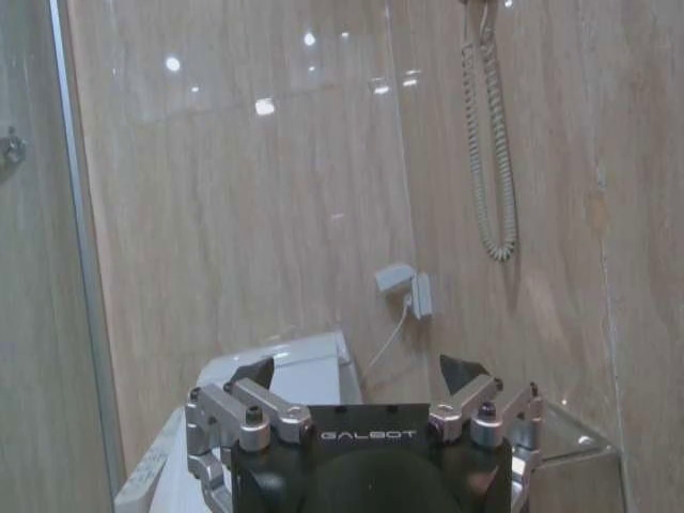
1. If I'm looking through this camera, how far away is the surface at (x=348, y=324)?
around 45.1 in
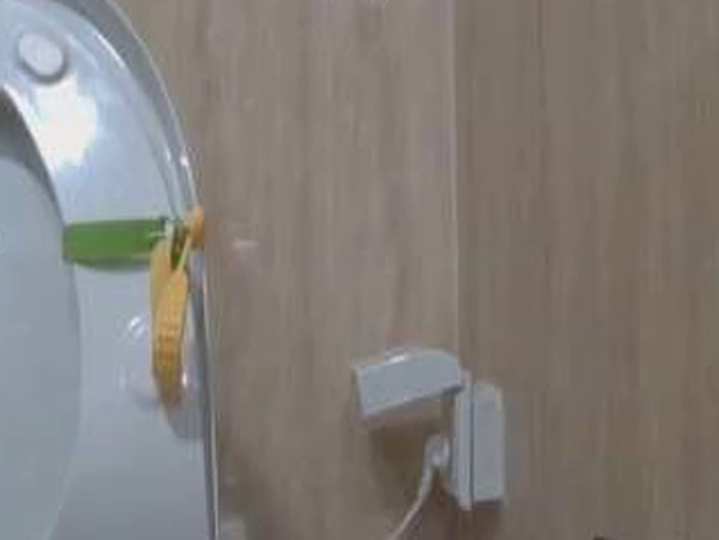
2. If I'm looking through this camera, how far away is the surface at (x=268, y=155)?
around 35.1 in
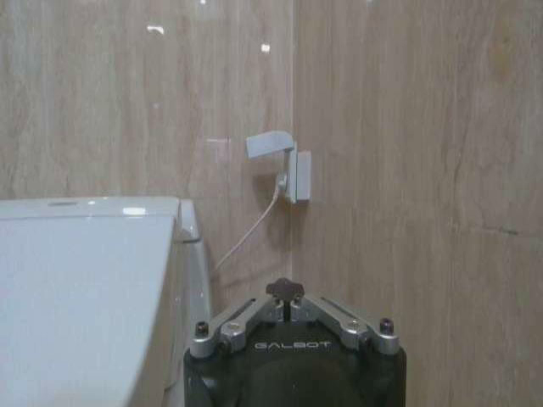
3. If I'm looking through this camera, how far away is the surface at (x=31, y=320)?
around 10.3 in
